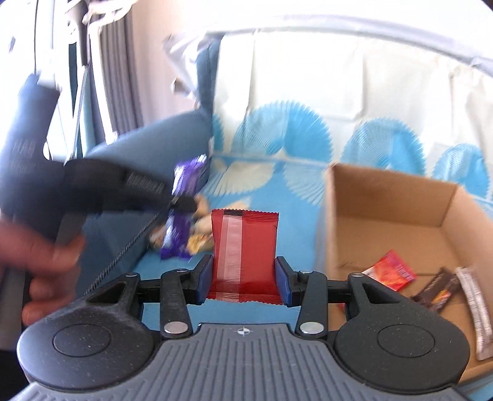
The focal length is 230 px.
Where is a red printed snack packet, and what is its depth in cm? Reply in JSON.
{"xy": [243, 274], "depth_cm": 12.6}
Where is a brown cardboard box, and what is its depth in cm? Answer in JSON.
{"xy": [375, 212], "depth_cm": 39.1}
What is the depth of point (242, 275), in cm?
12.6
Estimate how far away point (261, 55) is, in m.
0.553
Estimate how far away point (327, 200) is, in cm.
28.7
